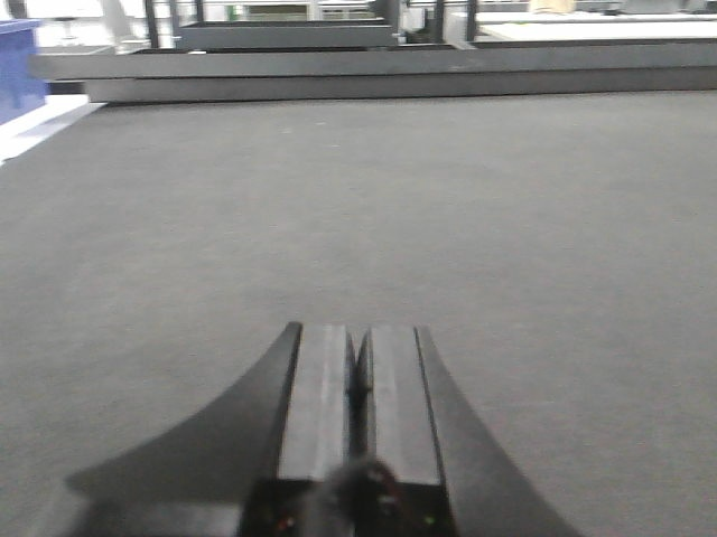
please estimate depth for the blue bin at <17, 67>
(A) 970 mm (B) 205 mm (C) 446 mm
A

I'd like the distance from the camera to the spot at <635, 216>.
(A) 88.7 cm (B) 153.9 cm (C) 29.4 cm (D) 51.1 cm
D

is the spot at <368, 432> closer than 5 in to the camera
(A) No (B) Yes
B

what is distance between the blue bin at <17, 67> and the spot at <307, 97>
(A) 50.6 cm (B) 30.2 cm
A

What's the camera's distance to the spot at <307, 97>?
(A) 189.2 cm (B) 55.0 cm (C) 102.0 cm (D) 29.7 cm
C

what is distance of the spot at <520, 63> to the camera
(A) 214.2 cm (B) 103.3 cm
B

